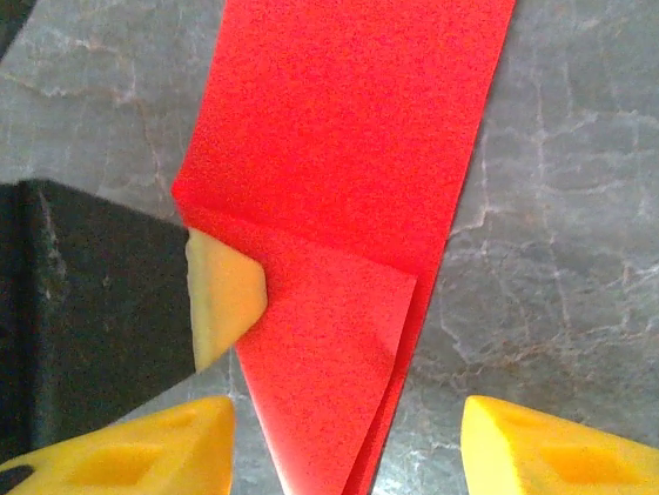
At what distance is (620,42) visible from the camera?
11.2cm

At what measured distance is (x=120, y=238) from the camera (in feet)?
0.347

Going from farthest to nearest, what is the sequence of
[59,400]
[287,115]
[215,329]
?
[287,115] > [215,329] > [59,400]

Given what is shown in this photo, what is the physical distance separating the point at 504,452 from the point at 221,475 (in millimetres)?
49

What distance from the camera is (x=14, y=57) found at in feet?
0.685

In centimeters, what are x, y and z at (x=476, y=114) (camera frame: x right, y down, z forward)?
(4.1, -3.7, 12.5)

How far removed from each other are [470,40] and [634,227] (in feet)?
0.218

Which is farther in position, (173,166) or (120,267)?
(173,166)

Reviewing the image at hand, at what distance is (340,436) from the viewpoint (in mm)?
134

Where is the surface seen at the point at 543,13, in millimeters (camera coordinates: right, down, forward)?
(57, -63, 120)

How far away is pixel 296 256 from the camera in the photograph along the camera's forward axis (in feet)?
0.477

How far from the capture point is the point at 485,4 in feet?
0.413

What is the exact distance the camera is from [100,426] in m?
0.100

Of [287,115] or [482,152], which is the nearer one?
[482,152]

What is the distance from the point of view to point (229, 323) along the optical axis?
0.124 m

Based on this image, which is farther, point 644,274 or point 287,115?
point 287,115

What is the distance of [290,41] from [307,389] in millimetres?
111

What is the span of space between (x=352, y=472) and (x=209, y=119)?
124 millimetres

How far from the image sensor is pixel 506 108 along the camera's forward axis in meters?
0.122

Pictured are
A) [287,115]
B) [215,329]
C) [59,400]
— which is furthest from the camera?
[287,115]

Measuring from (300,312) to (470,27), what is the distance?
96 mm

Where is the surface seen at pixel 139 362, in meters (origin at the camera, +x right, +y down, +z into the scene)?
(-0.043, 0.026, 0.106)

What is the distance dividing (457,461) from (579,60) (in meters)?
0.111
